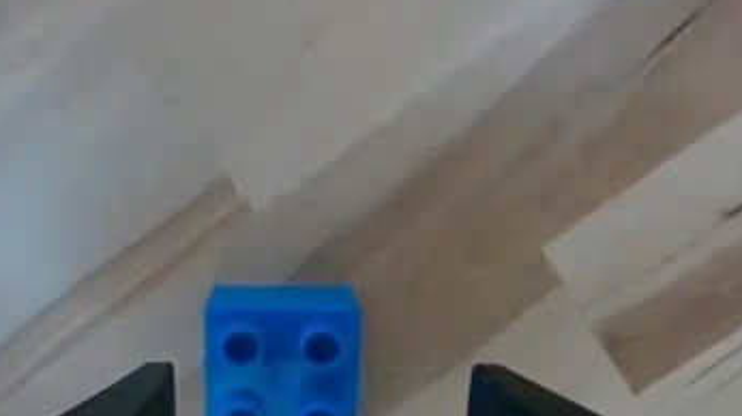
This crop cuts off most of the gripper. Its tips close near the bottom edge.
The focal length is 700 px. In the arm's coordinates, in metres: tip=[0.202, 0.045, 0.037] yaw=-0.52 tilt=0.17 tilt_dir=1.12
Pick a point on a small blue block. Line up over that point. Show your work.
Small blue block: pixel (282, 329)
Going straight down, the gripper lands at: (324, 349)
Error right in the image ≈ -0.009 m
Error up in the image ≈ 0.003 m
Image right, in the arm's axes = (cos(yaw), sin(yaw)) = (cos(-0.52), sin(-0.52)) = (0.868, -0.497)
Image up, in the arm's axes = (-sin(yaw), cos(yaw)) = (0.497, 0.868)
Move = error right · image right + error up · image up = -0.009 · (0.868, -0.497) + 0.003 · (0.497, 0.868) = (-0.006, 0.007) m
New position = tip + move = (0.202, 0.045) + (-0.006, 0.007) = (0.196, 0.052) m
Distance to move = √((-0.006)² + 0.007²) = 0.009 m
Lined up to begin with (within 0.02 m)? 0.009 < 0.02, so yes
